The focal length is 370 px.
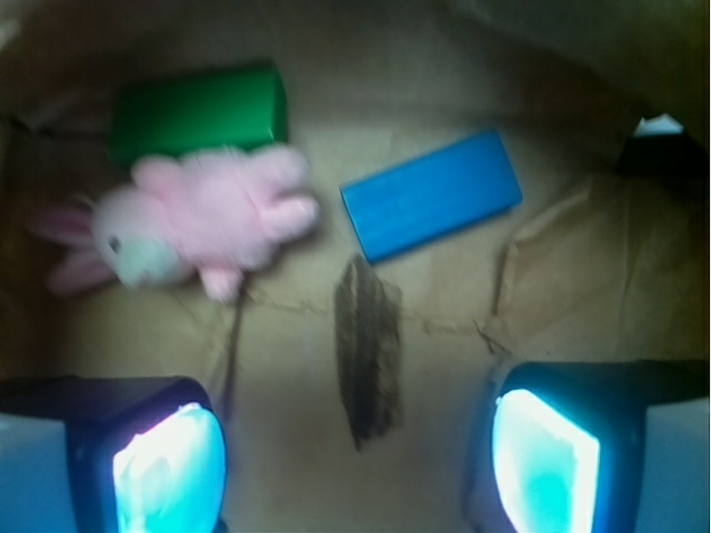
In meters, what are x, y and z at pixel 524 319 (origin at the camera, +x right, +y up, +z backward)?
(0.074, -0.019, -0.143)

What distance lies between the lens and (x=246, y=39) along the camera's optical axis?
12.0 centimetres

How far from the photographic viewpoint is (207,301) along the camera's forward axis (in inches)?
5.82

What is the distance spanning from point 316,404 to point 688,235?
6.06 inches

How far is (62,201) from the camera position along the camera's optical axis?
0.15 metres

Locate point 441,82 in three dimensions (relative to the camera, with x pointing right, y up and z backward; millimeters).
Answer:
(38, 69, -131)

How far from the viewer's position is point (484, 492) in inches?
5.65

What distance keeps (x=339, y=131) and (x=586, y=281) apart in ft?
0.38

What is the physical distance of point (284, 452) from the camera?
147 millimetres

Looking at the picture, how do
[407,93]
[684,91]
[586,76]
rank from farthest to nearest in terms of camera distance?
[407,93] → [586,76] → [684,91]

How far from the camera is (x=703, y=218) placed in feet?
0.38

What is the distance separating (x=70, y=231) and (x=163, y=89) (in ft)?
0.20

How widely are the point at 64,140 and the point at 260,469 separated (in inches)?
6.29

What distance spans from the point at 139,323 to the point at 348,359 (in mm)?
87

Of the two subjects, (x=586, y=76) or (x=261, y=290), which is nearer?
(x=586, y=76)

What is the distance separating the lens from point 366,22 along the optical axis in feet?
0.38

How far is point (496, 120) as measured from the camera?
13.8cm

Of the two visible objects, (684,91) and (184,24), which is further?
(184,24)

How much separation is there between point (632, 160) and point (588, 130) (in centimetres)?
2.0

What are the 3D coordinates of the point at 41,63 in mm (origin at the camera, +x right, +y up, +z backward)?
(-92, 65, -102)

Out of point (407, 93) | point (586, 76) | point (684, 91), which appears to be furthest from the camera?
point (407, 93)

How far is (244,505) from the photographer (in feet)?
0.48

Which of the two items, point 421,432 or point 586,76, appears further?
point 421,432
